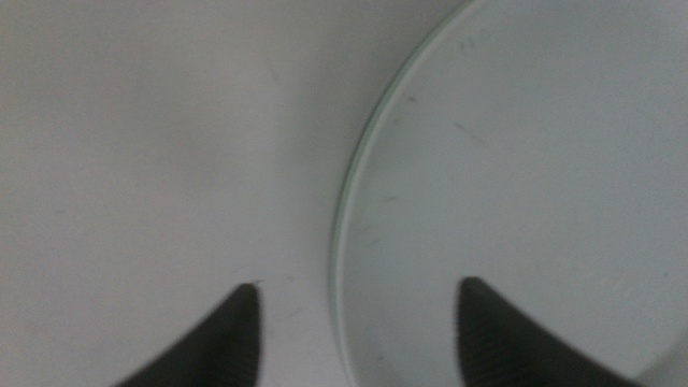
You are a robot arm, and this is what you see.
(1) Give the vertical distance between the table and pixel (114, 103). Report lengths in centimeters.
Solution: 0.0 centimetres.
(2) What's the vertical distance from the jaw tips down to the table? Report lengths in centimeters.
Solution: 5.1 centimetres.
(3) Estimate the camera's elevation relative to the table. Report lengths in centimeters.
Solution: 15.5 centimetres.
